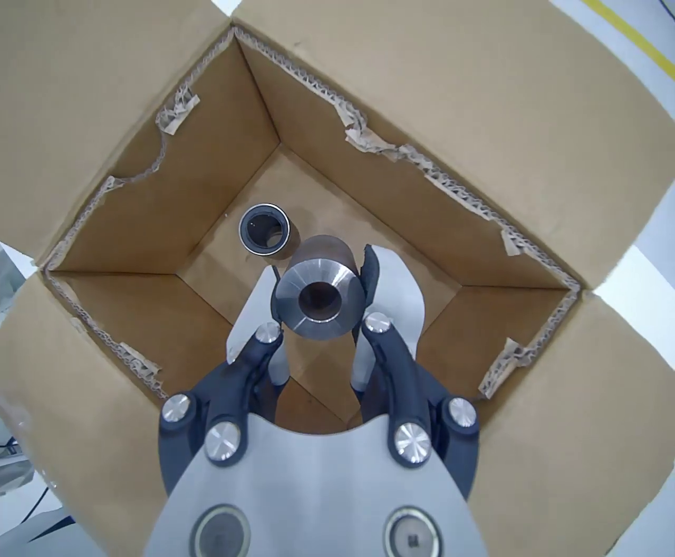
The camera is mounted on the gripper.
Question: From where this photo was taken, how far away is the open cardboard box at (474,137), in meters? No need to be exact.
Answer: 0.14 meters

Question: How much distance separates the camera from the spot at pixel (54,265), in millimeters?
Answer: 174 millimeters

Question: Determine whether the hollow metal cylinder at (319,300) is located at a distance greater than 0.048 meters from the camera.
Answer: yes

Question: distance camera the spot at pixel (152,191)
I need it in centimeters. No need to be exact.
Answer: 21 centimeters

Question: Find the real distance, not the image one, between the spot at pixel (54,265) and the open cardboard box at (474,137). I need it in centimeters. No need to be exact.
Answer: 30 centimeters

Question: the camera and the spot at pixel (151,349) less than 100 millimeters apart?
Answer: no

